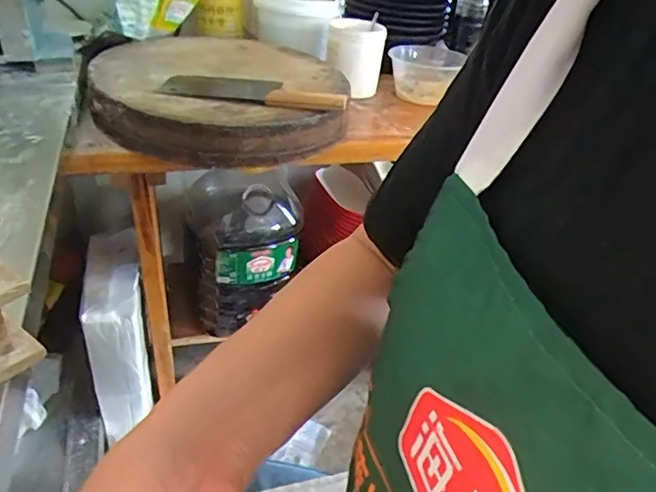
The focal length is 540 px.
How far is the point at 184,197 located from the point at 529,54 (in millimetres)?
1233

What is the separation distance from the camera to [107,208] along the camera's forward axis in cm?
133.0

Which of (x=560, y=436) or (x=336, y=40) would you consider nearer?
(x=560, y=436)

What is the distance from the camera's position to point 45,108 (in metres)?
0.748

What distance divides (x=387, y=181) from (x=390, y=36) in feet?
2.917

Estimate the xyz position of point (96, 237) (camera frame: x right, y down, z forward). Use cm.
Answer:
(-44.5, -1.5, 104.3)

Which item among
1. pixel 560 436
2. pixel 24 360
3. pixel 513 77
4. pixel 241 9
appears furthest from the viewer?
pixel 241 9

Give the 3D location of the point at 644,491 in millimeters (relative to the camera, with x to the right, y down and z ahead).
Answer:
(80, 62, 137)

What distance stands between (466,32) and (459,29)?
19 mm

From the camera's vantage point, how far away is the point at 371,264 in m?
0.376

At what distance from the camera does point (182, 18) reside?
1.126 metres

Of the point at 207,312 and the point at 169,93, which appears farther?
the point at 207,312

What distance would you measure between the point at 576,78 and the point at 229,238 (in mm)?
974

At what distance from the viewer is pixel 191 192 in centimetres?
136.9

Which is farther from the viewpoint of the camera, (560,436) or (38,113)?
(38,113)

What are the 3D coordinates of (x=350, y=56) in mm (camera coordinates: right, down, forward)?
(44, -377, 1074)

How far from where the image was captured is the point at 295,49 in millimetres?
1105

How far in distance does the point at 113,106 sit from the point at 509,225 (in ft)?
2.372

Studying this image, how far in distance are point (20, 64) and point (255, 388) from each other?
2.573 ft

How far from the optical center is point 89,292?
942 millimetres

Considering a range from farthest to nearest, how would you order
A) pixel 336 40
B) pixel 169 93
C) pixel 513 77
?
pixel 336 40, pixel 169 93, pixel 513 77

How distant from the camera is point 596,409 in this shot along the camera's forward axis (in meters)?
0.149

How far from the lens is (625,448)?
0.142 metres
